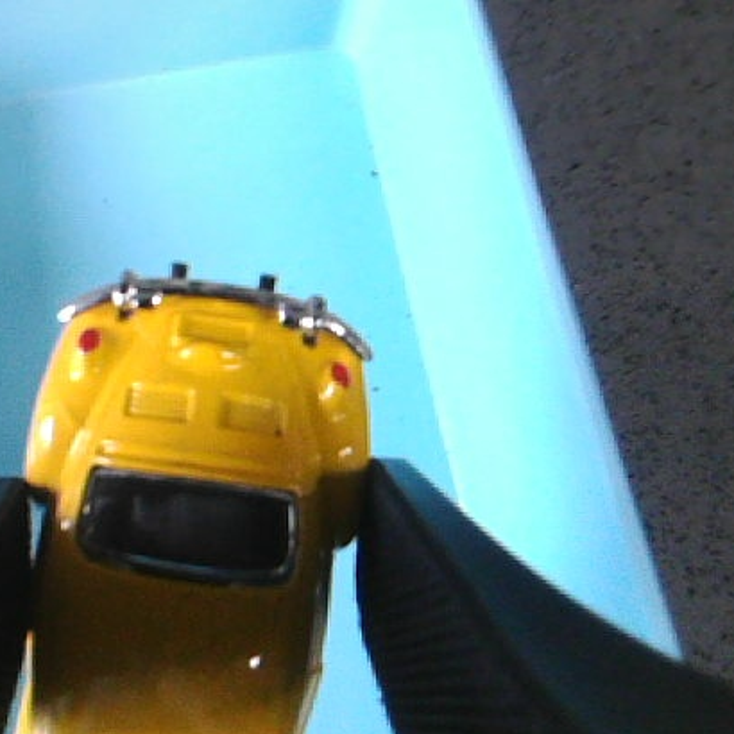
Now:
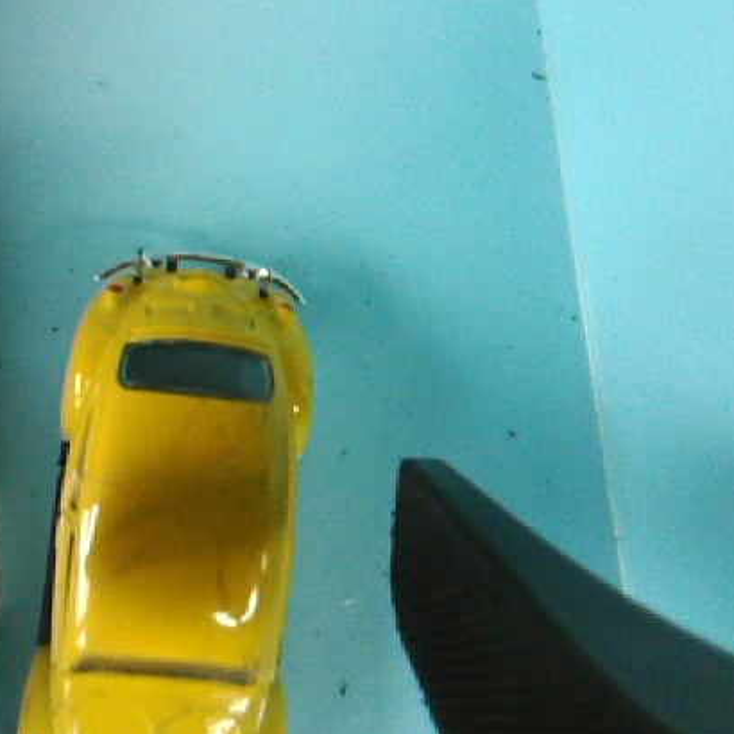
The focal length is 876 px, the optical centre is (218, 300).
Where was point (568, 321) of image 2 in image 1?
[408, 327]
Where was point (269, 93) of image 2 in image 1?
[206, 201]
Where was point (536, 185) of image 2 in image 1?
[380, 243]
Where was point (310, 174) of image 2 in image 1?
[235, 249]
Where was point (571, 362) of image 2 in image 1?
[412, 353]
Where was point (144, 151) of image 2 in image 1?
[129, 244]
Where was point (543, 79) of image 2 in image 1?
[380, 177]
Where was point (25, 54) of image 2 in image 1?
[53, 192]
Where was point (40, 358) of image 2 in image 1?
hidden
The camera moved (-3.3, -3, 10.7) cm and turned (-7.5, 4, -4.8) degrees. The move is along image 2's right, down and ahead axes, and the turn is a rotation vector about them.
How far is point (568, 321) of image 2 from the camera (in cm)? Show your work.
In image 1: (408, 327)
Lens distortion: small
Corrected for the turn = (408, 327) rotated by (7.5, -4, 4.8) degrees = (347, 226)
Disparity in x = 347 - 568 = -221 px
Pixels from centre = 347 - 218 = 129 px
Depth = (focal length * move right - pixels from centre * move ahead) / disparity = (876 * (-3.3) - 129 * 10.7) / (-221) = (-2890.8 - 1380.3) / (-221) = -4271.1 / (-221) = 19.3 cm
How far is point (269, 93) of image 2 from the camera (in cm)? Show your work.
In image 1: (206, 201)
Lens distortion: small
Corrected for the turn = (206, 201) rotated by (7.5, -4, 4.8) degrees = (157, 79)
Disparity in x = 157 - 269 = -112 px
Pixels from centre = 157 - 218 = -61 px
Depth = (focal length * move right - pixels from centre * move ahead) / disparity = (876 * (-3.3) - (-61) * 10.7) / (-112) = (-2890.8 - (-652.7)) / (-112) = -2238.1 / (-112) = 20.0 cm
